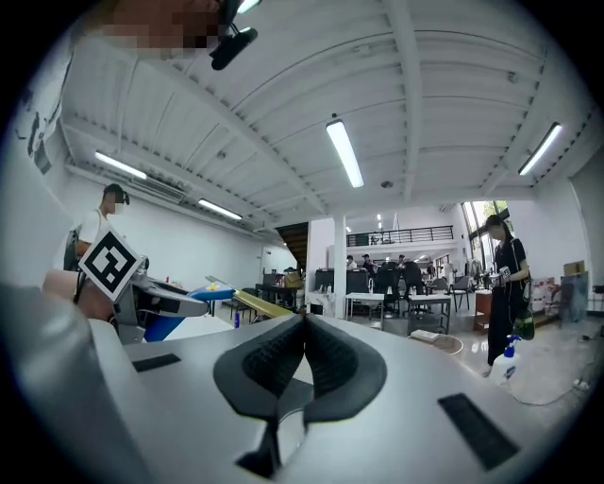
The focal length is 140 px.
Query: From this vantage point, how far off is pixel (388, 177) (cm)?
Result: around 248.9 centimeters
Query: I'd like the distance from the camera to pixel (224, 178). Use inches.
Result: around 106.1 inches
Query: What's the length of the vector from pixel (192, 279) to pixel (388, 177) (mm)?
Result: around 5806 millimeters
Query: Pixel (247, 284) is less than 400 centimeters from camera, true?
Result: nope
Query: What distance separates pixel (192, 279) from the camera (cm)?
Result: around 364.5 centimeters
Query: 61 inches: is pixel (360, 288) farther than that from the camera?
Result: yep
